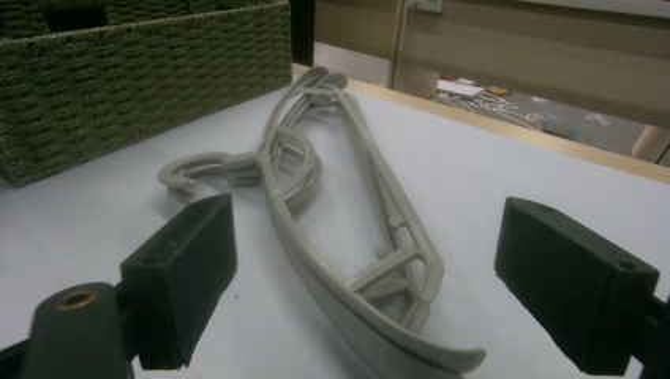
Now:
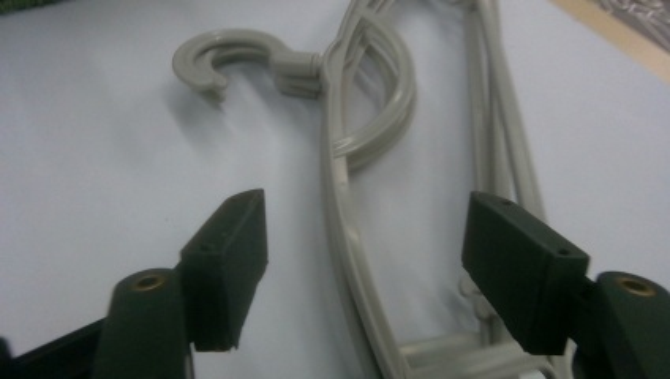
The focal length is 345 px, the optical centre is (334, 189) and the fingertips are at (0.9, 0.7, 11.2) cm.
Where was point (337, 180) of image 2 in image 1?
[282, 211]
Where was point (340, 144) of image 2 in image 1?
[277, 192]
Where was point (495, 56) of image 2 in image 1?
[364, 136]
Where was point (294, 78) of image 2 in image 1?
[240, 171]
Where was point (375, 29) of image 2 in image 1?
[286, 135]
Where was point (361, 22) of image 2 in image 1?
[277, 134]
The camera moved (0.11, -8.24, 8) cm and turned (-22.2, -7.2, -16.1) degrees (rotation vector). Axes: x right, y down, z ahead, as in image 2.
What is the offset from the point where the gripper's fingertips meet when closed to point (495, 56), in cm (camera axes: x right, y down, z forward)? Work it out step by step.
Match in image 1: (364, 136)
Lens distortion: small
With the camera's turn undone = (364, 136) rotated by (22.2, 7.2, 16.1) degrees = (453, 1)
Disparity in y = 1 - 56 = -55 px
Pixels from centre = 1 - 189 = -188 px
Depth = (focal length · move down - pixels from centre · move ahead) / disparity = (345 · (-8.24) - (-188) · 8) / (-55) = (-2842.8 - (-1504)) / (-55) = -1338.8 / (-55) = 24.3 cm
Right of the camera = (x - centre x) · depth / focal length = (495 - 334) · 24.3 / 345 = 11.3 cm
Down from the camera = (y - centre y) · depth / focal length = (56 - 189) · 24.3 / 345 = -9.4 cm
From the fingertips = (right, down, depth) - fingertips = (11.3, -9.4, 24.3) - (0.9, 0.7, 11.2) = (10.4, -10.1, 13.1) cm
Would closing now pinch that exact spot? no
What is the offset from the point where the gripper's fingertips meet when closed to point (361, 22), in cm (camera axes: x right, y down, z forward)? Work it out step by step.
Match in image 1: (277, 134)
Lens distortion: small
With the camera's turn undone = (277, 134) rotated by (22.2, 7.2, 16.1) degrees = (356, -27)
Disparity in y = -27 - 22 = -49 px
Pixels from centre = -27 - 189 = -216 px
Depth = (focal length · move down - pixels from centre · move ahead) / disparity = (345 · (-8.24) - (-216) · 8) / (-49) = (-2842.8 - (-1728)) / (-49) = -1114.8 / (-49) = 22.8 cm
Right of the camera = (x - centre x) · depth / focal length = (361 - 334) · 22.8 / 345 = 1.8 cm
Down from the camera = (y - centre y) · depth / focal length = (22 - 189) · 22.8 / 345 = -11.0 cm
From the fingertips = (right, down, depth) - fingertips = (1.8, -11.0, 22.8) - (0.9, 0.7, 11.2) = (0.9, -11.7, 11.6) cm
Would closing now pinch that exact spot? no
